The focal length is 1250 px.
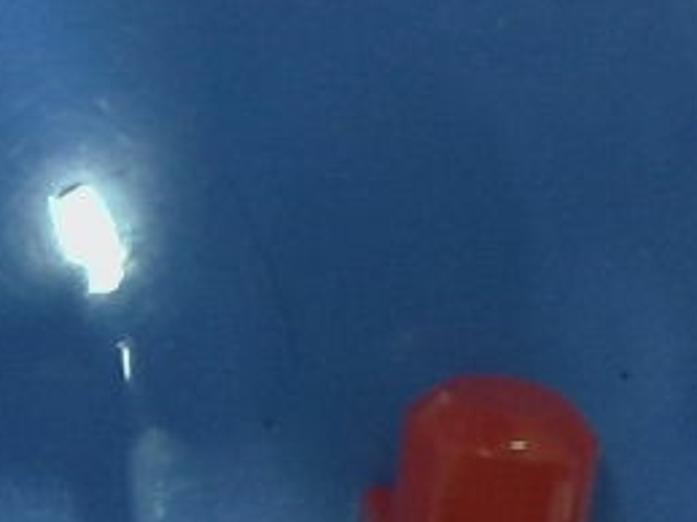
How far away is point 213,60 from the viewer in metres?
0.172

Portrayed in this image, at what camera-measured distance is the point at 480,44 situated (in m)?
0.176

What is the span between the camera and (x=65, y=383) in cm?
17.9

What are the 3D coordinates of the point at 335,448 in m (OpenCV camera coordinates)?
(-0.002, 0.028, 0.186)

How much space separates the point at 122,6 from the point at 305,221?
39 mm

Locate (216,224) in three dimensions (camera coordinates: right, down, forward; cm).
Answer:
(-1.9, -0.5, 17.7)

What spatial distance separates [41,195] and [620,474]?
0.096 meters

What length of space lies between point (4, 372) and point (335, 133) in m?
0.058

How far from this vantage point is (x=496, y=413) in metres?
0.168

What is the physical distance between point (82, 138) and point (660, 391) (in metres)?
0.093

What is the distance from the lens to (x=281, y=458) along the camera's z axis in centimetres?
18.5

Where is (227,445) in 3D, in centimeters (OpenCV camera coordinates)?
(-1.8, 2.7, 18.4)

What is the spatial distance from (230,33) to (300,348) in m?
0.046

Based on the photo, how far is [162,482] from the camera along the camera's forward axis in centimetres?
18.4

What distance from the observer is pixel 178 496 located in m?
0.184

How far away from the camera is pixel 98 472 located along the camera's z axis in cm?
18.2

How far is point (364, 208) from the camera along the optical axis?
0.179 m

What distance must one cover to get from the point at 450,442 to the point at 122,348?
0.049 meters
